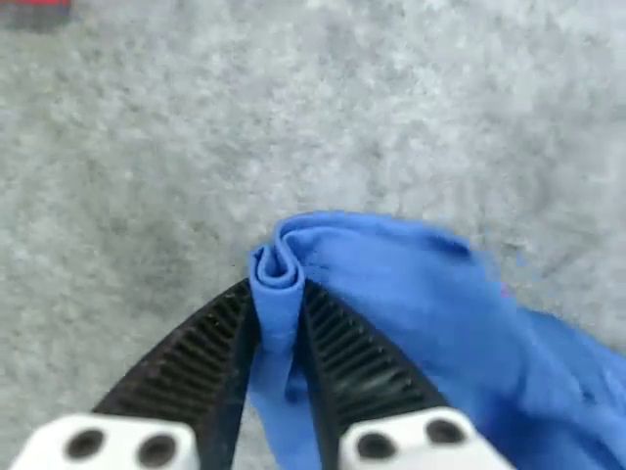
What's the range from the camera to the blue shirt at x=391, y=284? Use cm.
12.6
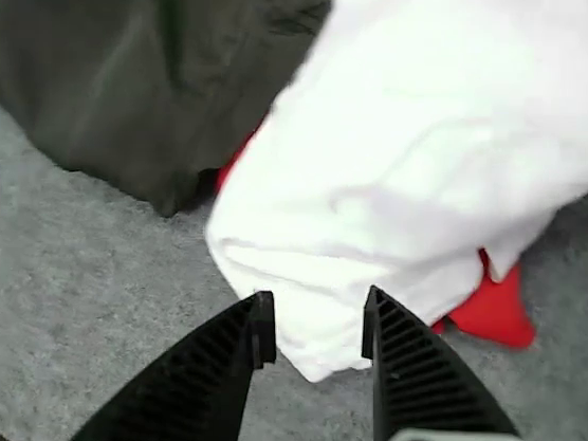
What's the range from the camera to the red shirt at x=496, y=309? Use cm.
24.5
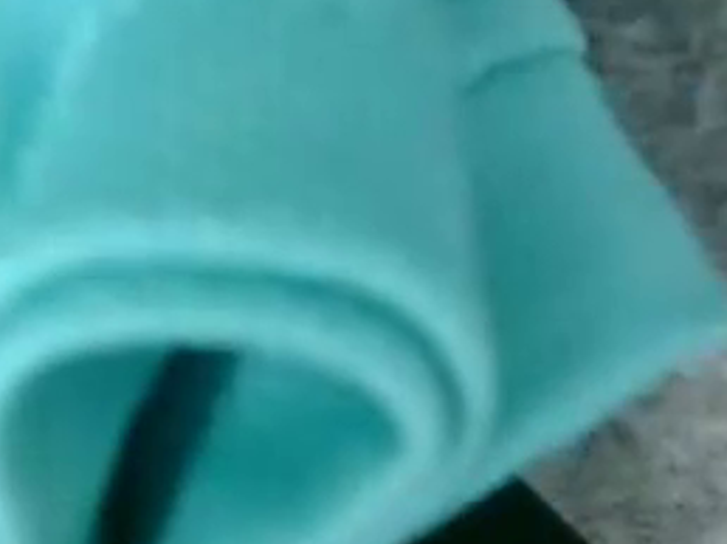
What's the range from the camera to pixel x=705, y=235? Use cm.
11.2
